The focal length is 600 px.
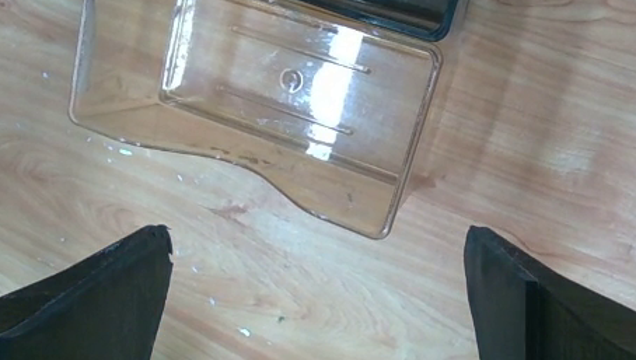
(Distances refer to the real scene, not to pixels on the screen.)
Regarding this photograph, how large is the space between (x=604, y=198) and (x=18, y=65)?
13.33 inches

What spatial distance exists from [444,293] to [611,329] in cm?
22.8

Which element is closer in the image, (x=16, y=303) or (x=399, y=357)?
(x=16, y=303)

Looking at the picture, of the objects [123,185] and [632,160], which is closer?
[632,160]

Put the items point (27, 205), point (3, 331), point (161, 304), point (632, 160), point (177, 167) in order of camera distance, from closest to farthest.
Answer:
point (3, 331) → point (161, 304) → point (632, 160) → point (177, 167) → point (27, 205)

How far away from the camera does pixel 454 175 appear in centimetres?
29.1

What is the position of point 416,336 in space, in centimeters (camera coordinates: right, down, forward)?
(5.2, 8.2, 31.6)

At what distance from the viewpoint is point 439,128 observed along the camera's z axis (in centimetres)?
28.9

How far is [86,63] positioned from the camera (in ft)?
0.91

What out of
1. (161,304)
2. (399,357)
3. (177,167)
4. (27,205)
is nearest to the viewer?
(161,304)

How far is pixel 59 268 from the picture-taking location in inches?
15.51

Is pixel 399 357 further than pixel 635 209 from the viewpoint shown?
Yes

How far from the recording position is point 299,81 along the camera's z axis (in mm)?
309

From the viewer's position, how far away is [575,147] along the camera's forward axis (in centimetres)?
26.9

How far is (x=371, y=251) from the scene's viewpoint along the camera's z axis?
0.32 meters

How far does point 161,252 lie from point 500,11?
196 millimetres

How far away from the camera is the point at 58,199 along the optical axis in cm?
38.2

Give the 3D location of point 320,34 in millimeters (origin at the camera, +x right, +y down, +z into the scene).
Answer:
(1, -73, 300)

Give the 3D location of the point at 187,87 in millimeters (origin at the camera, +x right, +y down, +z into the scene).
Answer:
(-72, -51, 333)

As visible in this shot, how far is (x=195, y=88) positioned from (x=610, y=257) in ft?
0.74

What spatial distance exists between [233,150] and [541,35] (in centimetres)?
15.3

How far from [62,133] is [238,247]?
13.2 cm

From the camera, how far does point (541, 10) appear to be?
0.860ft
